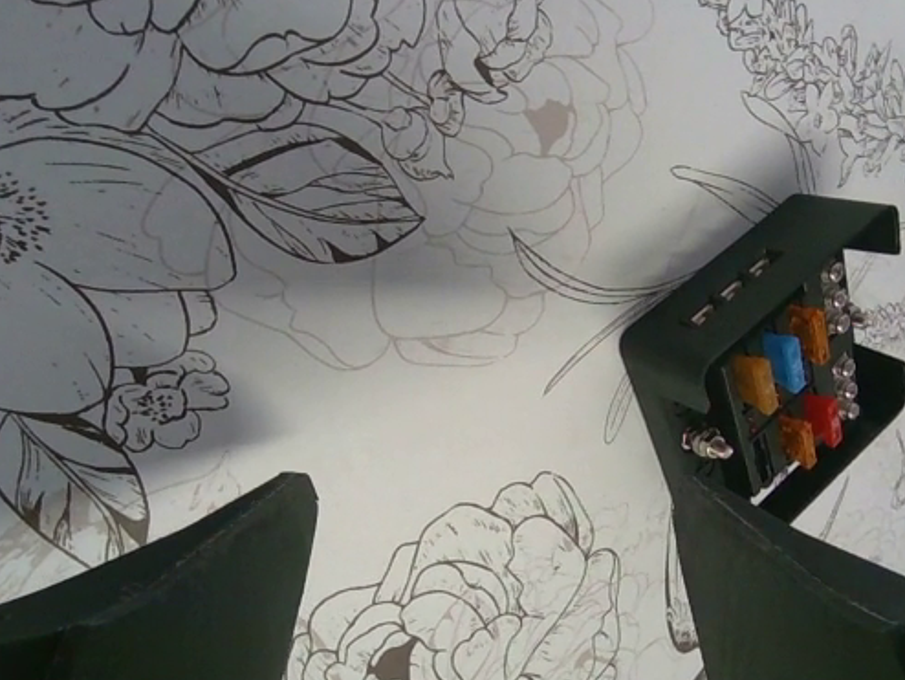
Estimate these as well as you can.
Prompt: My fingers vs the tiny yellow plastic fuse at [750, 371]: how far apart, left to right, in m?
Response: right: 0.077 metres

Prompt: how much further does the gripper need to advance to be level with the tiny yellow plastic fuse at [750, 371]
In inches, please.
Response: about 2.2 inches

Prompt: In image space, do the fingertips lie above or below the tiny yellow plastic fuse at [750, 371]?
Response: below

